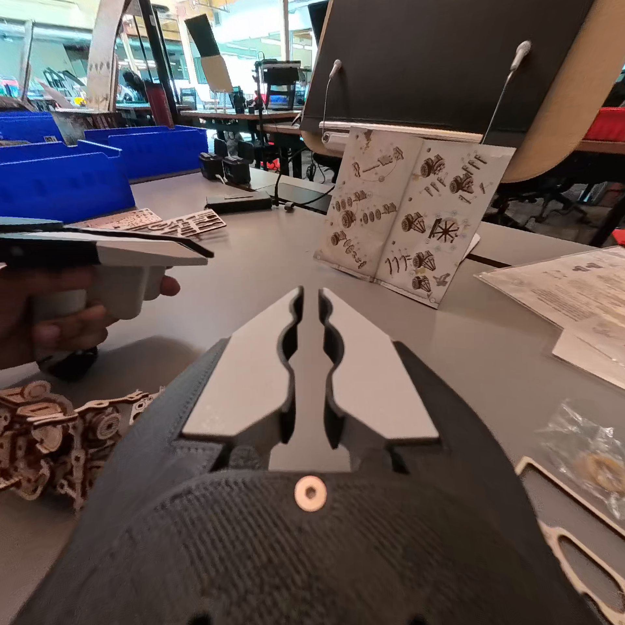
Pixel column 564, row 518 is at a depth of 0.150 m.
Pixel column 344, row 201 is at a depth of 0.332 m.
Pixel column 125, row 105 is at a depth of 3.386 m.
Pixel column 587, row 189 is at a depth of 2.822 m.
